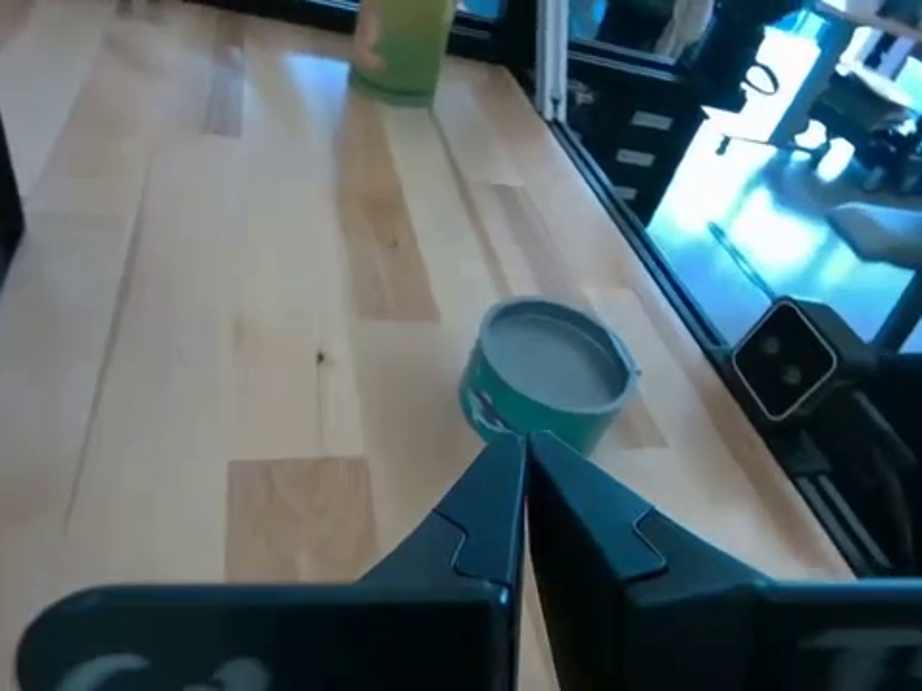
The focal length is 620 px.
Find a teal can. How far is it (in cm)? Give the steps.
Position in the image: (550, 375)
Edge pixels: (470, 354), (625, 406)
Size in the image = √((625 - 470)² + (406 - 354)²) = 163 px
Actual size ≈ 5.9 cm
Distance = focal length × actual size / size in the image = 620 × 5.9 / 163 = 22.4 cm
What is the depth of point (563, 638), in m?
0.083
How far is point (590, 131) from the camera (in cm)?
59.2
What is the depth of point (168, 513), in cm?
18.4
